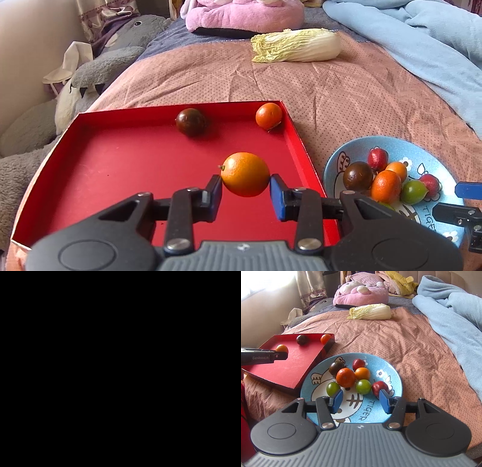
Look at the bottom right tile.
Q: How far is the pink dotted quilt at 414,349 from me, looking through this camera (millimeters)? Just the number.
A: 308
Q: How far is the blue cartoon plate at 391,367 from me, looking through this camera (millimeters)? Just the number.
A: 240
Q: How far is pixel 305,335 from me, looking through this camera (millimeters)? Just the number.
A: 386
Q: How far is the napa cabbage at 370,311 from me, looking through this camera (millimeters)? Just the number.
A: 459
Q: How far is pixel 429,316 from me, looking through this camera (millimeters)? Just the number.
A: 399
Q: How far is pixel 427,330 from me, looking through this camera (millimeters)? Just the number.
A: 385
